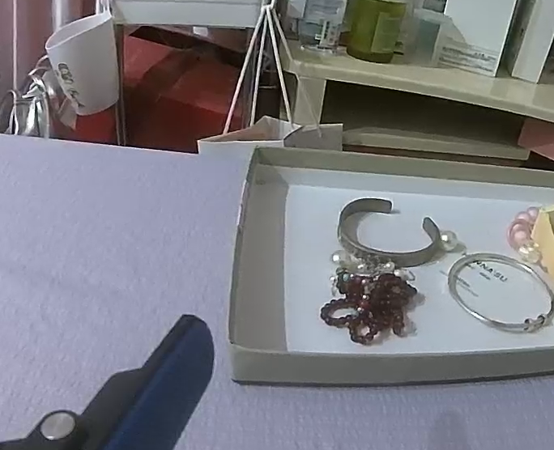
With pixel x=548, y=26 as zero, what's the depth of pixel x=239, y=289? -399 mm
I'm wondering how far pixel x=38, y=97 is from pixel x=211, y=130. 324 mm
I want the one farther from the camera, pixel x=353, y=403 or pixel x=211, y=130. Pixel x=211, y=130
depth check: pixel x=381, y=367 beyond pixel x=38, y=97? No
